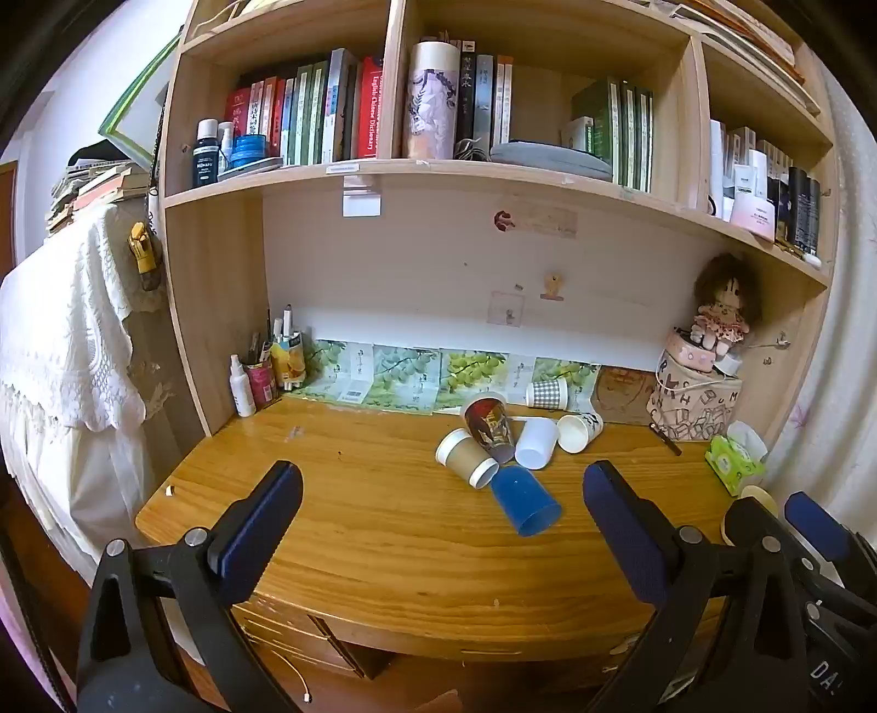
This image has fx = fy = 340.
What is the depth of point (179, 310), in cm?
44.4
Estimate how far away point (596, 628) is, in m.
0.280
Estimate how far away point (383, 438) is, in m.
0.608
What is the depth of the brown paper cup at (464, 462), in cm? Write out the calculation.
True size ≈ 5.9 cm
Opposite edges: (456, 474), (479, 443)
Apparent size = √((479 - 456)² + (474 - 443)²) = 39 px
Distance = focal length · true size / apparent size = 340 · 5.9 / 39 = 51.4 cm
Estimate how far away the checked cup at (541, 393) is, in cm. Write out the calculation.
True size ≈ 9.2 cm
Opposite edges: (525, 393), (568, 393)
Apparent size = 568 - 525 = 43 px
Distance = focal length · true size / apparent size = 340 · 9.2 / 43 = 72.7 cm
